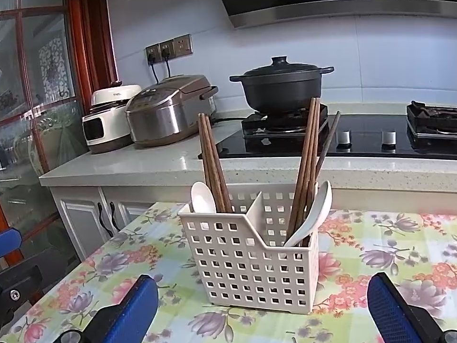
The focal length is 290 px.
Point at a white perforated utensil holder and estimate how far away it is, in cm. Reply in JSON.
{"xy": [243, 264], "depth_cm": 33.3}
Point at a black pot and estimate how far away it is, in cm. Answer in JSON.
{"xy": [278, 88], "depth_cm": 72.0}
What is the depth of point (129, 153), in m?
0.936
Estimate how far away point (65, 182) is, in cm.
86.9
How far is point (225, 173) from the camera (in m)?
0.615
